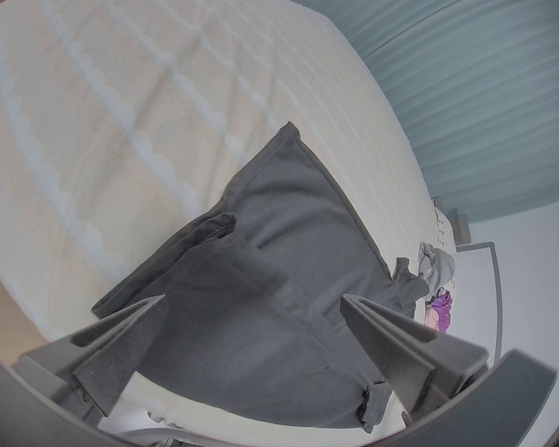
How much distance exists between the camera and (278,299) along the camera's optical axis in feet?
0.587

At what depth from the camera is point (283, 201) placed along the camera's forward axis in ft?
0.691

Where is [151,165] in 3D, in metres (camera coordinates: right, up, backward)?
(-0.102, 0.045, -0.125)

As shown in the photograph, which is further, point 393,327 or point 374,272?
point 374,272

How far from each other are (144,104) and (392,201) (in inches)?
21.78

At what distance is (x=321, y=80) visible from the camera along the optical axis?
1.137ft

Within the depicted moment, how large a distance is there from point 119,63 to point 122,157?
0.109 m

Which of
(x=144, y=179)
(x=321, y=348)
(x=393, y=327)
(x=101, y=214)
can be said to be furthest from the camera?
(x=321, y=348)

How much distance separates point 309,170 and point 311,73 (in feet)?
0.852

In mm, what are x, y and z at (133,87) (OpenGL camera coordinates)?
(-129, 122, -113)

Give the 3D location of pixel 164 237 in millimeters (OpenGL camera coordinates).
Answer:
(-87, -12, -128)

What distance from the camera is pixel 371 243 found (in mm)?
334

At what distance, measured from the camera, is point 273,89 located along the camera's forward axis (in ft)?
0.770

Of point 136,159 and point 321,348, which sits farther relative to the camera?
point 321,348

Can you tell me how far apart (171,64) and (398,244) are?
581 millimetres

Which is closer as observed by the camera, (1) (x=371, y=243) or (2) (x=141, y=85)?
(2) (x=141, y=85)

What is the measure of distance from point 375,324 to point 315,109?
1.083 feet

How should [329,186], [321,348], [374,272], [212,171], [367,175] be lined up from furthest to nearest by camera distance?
[367,175], [374,272], [329,186], [321,348], [212,171]

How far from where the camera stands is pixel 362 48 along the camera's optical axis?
94.5cm

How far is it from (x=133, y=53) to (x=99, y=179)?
0.476 ft

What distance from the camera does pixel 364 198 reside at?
0.357 metres

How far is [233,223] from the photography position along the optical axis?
6.02 inches

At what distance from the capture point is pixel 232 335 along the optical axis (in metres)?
0.143
